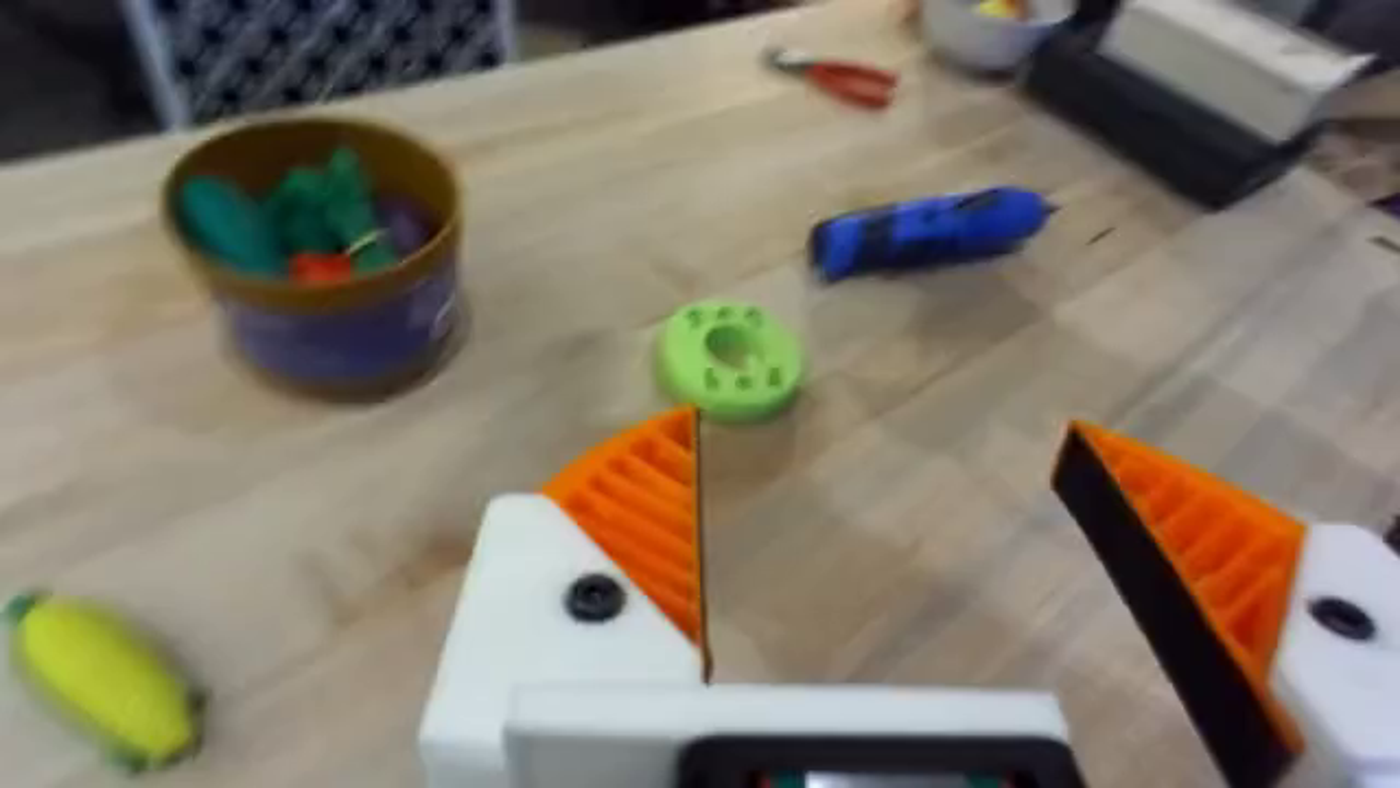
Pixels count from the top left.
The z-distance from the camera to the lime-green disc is fifty centimetres.
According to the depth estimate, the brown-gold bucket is thirty-nine centimetres from the camera.
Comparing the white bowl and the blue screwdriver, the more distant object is the white bowl.
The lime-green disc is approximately nine centimetres in width.
